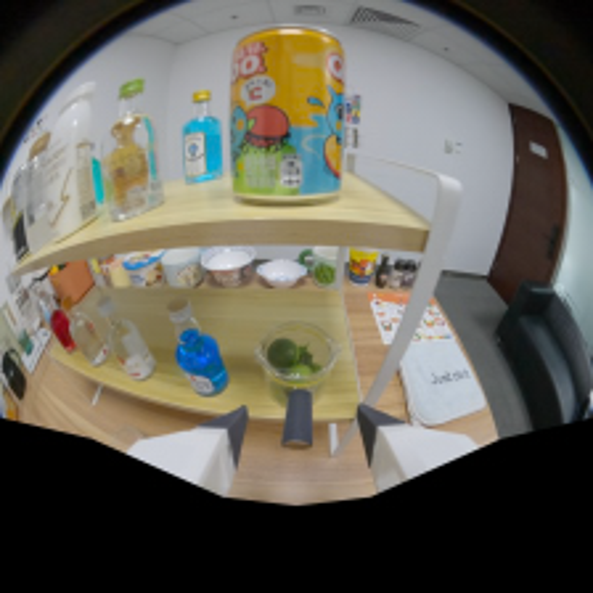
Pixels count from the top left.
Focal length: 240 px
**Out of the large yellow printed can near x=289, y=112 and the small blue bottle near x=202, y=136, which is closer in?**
The large yellow printed can

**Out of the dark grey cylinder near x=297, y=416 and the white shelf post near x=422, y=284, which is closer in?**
The white shelf post

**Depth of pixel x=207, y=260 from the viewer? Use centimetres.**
58.4 centimetres

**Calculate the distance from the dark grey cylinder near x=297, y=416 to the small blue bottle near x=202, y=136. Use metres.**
0.234 metres

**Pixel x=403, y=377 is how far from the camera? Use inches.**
14.7 inches

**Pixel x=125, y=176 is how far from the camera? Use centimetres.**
8.4 centimetres

